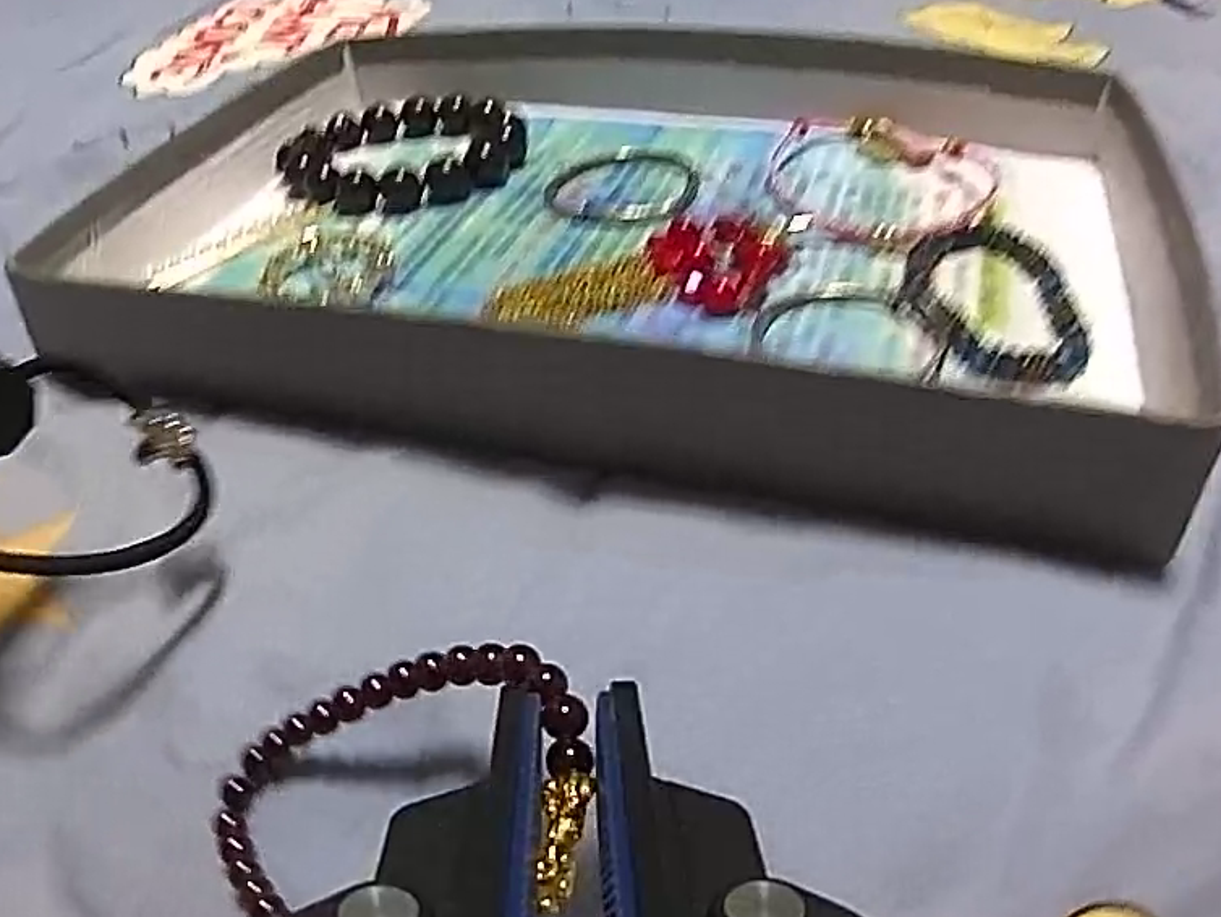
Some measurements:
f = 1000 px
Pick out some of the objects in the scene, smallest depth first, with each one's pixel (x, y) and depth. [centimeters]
- red flower bracelet: [723, 266], 25.8 cm
- pink bracelet: [954, 156], 28.8 cm
- black bead bracelet: [494, 135], 32.4 cm

